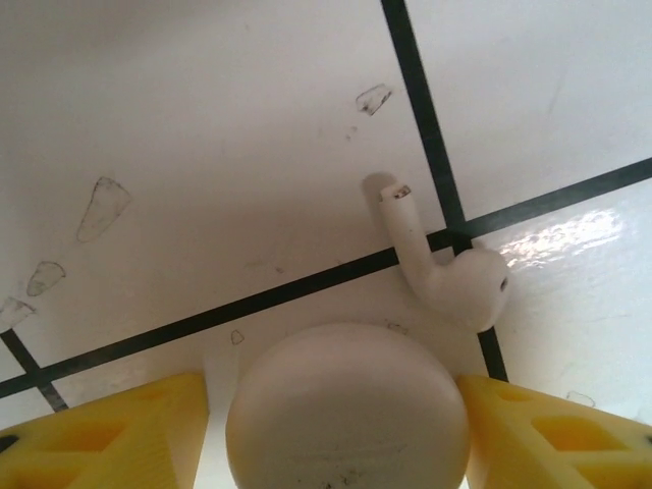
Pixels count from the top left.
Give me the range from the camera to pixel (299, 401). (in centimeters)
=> 7.3 centimeters
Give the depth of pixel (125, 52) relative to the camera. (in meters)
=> 0.070 meters
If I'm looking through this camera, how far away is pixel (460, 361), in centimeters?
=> 9.0 centimeters
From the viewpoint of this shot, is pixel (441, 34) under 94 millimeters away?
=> yes
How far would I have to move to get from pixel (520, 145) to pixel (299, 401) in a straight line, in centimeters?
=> 6.3 centimeters
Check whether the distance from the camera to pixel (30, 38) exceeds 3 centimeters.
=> yes
